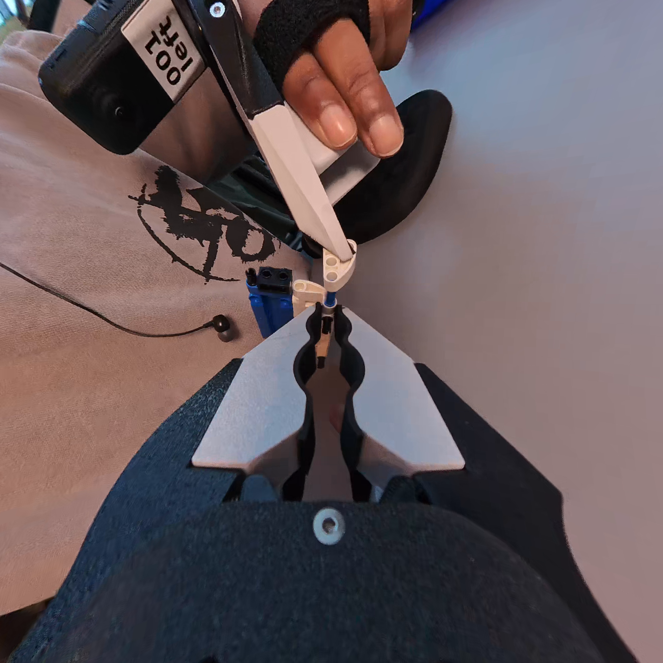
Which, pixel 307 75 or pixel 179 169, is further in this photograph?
pixel 179 169

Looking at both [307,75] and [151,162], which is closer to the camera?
[307,75]

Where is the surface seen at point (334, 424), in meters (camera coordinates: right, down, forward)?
(0.002, 0.066, 0.197)

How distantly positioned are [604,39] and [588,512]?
0.687 feet

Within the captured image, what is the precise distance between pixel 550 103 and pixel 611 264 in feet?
0.34

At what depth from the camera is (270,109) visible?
10.7cm

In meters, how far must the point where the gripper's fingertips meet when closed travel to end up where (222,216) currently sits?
0.20

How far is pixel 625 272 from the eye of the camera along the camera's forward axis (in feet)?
0.32

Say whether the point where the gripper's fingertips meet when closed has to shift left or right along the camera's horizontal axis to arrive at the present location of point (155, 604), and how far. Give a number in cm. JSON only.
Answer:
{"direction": "left", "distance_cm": 2.6}

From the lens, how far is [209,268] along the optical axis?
0.25 m

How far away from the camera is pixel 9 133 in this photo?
215 mm

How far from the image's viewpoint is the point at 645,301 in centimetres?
9.2

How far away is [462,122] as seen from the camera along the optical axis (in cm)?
19.8

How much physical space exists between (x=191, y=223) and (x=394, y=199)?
0.622 feet

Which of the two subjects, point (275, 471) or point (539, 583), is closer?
point (539, 583)

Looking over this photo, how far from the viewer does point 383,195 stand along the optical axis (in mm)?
217

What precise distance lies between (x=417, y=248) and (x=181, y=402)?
19.7 cm

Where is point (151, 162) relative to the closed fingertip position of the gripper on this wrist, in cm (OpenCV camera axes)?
(-18.1, -15.5, 12.6)

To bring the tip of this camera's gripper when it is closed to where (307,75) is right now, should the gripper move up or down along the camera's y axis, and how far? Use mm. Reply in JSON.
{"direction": "up", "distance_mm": 86}

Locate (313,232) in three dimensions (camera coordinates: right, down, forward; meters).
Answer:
(-0.008, -0.043, 0.122)

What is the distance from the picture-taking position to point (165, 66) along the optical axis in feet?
0.51

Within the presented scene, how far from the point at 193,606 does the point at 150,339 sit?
0.20m

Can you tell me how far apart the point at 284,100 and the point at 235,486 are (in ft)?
0.48

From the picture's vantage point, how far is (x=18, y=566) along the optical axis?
14.1 centimetres

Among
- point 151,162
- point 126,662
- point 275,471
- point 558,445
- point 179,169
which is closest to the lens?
point 126,662

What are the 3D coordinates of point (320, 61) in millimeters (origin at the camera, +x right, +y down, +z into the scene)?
(-4, -108, 111)

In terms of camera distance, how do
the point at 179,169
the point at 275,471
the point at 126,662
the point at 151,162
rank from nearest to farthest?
the point at 126,662, the point at 275,471, the point at 151,162, the point at 179,169
